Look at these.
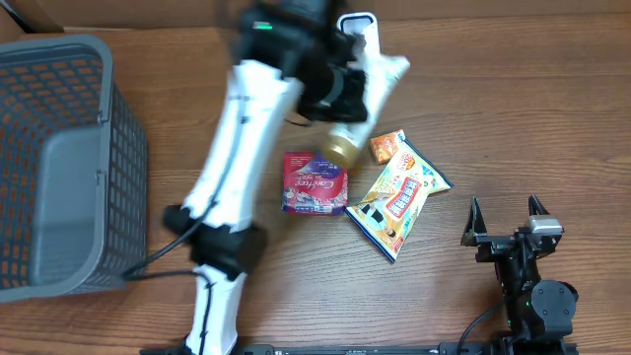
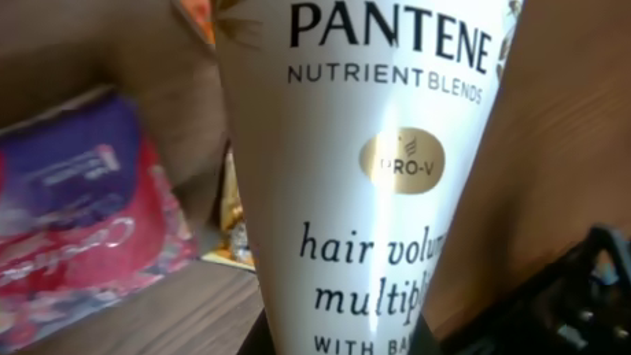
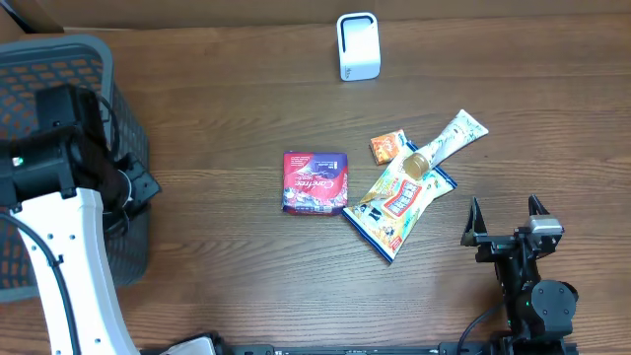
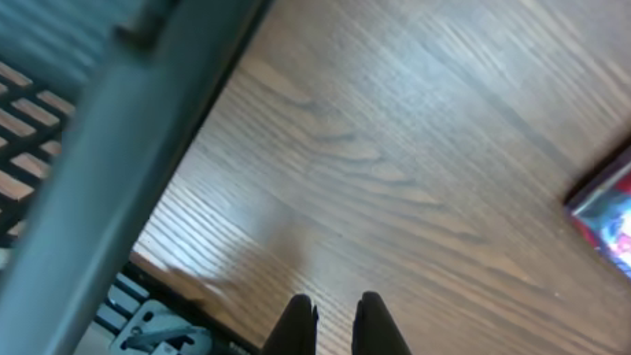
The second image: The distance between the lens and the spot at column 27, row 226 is 25 centimeters.
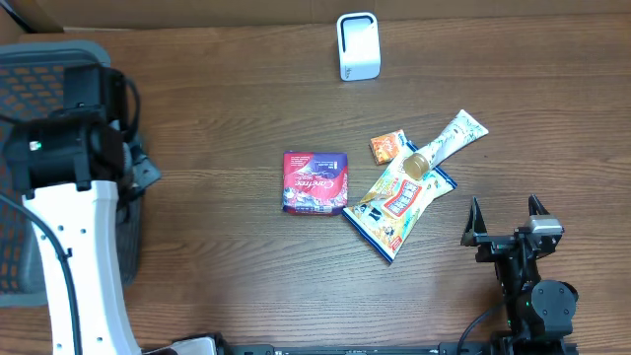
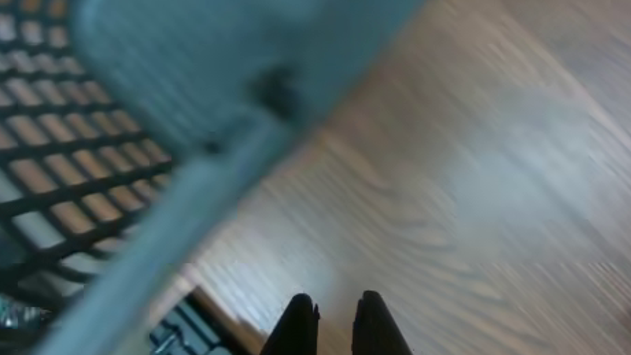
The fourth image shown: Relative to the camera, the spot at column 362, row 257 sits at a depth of 38 centimeters.
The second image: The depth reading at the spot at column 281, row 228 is 6 centimeters.
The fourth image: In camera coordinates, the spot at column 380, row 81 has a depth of 33 centimeters.
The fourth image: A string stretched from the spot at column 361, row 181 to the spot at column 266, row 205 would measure 8 centimeters.
